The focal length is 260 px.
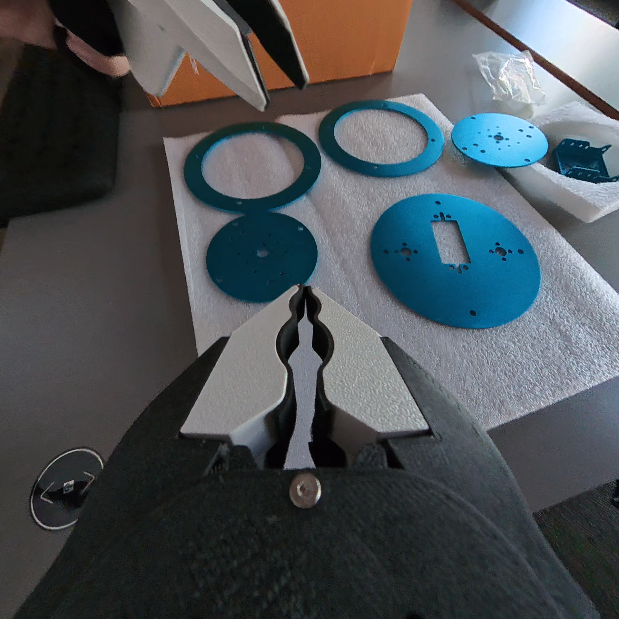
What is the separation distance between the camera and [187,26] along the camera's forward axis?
10.2 centimetres

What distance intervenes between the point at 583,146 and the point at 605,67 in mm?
205

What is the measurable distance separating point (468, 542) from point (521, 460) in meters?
0.133

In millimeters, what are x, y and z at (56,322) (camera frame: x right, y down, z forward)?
(-165, 9, 169)

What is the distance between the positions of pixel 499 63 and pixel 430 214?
26.7cm

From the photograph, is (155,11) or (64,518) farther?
(64,518)

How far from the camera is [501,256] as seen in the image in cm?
19.0

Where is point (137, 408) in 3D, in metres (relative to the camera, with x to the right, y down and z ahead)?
(-0.098, 0.056, 0.147)

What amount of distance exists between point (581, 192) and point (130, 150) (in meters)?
0.387

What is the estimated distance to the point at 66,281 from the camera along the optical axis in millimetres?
183

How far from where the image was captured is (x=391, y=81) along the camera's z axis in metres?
0.306

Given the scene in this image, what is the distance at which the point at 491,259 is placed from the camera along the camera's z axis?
7.44 inches

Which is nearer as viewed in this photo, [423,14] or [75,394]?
[75,394]

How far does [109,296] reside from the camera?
178 mm

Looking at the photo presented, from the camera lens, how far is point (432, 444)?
62 mm

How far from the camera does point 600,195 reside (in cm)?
19.9

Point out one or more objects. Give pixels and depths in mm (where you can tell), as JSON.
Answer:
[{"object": "rectangular cutout", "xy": [455, 261], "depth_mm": 189}, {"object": "round black button", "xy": [67, 492], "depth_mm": 130}, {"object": "white foam sheet", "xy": [348, 221], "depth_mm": 206}, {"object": "orange cardboard box", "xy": [335, 40], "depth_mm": 271}, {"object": "clear plastic bag", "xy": [509, 77]}, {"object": "white foam block", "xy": [569, 197], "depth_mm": 204}]

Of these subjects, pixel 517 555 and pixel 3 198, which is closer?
pixel 517 555
